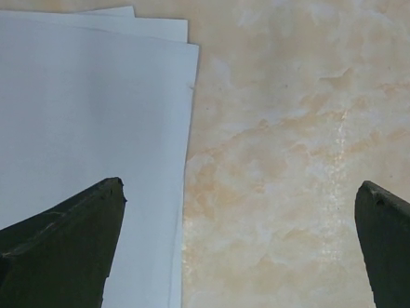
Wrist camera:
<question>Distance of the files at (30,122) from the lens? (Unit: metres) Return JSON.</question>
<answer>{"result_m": 0.30}</answer>
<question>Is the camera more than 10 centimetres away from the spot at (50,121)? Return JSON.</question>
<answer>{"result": true}</answer>
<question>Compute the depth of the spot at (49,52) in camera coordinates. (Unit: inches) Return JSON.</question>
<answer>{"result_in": 12}</answer>
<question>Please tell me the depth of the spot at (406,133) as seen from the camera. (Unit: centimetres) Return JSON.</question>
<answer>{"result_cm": 32}</answer>
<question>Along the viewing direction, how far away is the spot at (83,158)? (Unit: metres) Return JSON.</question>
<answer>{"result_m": 0.31}</answer>
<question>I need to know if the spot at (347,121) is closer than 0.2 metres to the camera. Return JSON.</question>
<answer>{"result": false}</answer>
